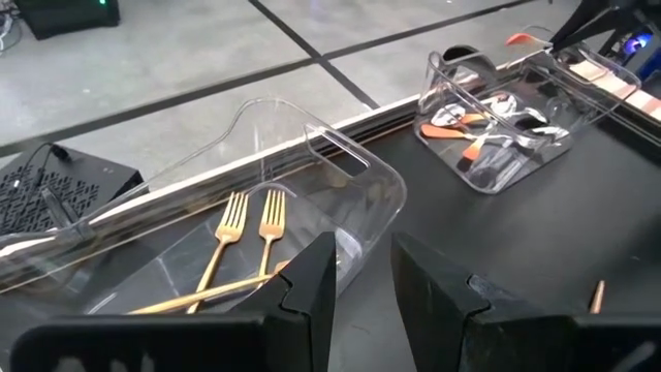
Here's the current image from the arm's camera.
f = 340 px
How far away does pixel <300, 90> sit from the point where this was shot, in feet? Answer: ~6.2 ft
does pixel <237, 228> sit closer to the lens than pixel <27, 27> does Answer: Yes
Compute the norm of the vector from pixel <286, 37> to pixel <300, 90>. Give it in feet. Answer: ~2.0 ft
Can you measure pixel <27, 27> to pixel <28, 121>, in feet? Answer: ~3.0 ft
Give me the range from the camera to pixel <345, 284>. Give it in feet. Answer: ~1.0 ft
